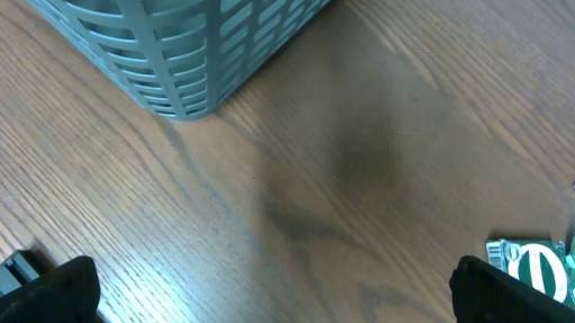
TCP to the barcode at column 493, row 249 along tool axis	19.3cm
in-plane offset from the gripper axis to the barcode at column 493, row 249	20.6cm right, 15.9cm down
